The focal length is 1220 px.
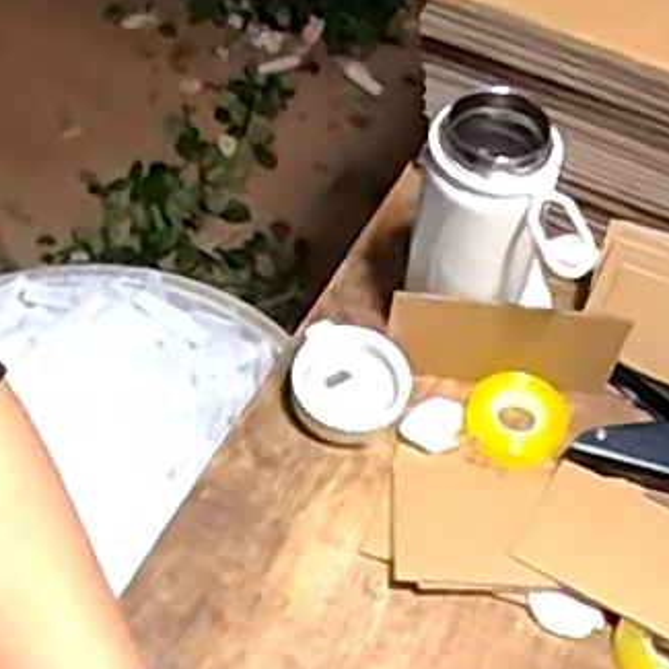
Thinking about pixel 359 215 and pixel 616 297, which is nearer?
pixel 616 297

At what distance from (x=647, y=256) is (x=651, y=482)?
0.14 m

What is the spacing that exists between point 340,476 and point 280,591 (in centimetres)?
8.6

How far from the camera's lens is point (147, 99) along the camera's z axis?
7.096 ft

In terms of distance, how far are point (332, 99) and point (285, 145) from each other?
5.58 inches

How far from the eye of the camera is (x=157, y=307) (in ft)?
4.34

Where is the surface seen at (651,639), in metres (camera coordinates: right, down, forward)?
(0.167, 0.161, 0.637)

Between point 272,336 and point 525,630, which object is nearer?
point 525,630

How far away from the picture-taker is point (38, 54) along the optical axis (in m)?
2.20

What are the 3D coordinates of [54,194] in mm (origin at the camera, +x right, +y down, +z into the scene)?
(-448, -224, 1973)

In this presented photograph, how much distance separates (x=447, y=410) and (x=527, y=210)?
6.02 inches

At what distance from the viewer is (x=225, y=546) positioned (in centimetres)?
67.3

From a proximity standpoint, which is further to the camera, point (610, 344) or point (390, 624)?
point (610, 344)

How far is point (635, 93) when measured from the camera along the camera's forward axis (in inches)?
27.91

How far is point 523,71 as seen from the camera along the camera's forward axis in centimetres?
73.8

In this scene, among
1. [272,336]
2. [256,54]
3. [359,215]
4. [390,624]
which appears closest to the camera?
[390,624]

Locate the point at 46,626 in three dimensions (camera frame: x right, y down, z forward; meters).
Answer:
(-0.098, 0.100, 0.418)

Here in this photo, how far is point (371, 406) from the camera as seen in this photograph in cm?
72.3

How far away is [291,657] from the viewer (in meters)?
0.64

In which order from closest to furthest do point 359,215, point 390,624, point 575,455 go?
point 390,624
point 575,455
point 359,215

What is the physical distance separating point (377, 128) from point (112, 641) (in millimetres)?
1765

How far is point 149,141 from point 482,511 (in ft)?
4.80

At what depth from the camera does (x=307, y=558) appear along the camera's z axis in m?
0.67
